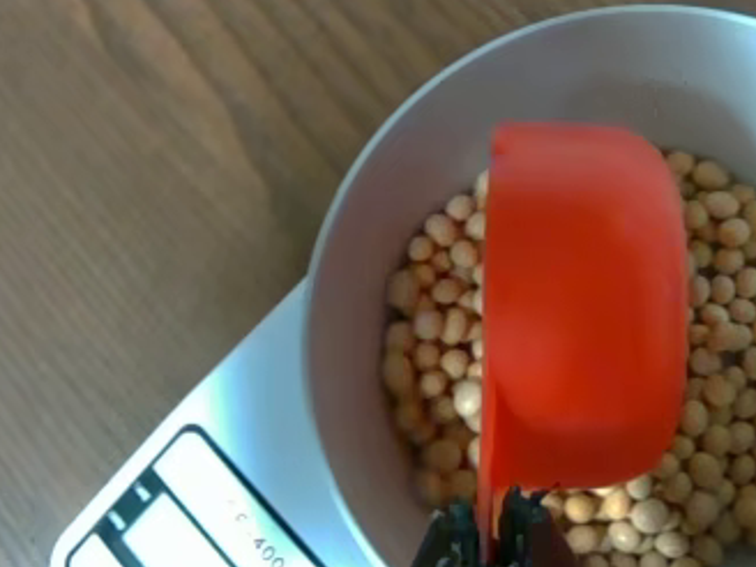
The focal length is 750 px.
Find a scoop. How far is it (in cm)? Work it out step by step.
Location: (586, 238)
Edge pixels: (580, 488), (590, 126)
Apparent size = √((590 − 580)² + (488 − 126)²) = 362 px
Real size ≈ 5.7 cm
Depth = focal length × real size / apparent size = 750 × 5.7 / 362 = 11.8 cm
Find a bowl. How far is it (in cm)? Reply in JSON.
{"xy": [736, 91], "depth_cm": 14.4}
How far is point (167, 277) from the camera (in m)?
0.228
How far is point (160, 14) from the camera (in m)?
0.248
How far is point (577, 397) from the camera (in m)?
0.105
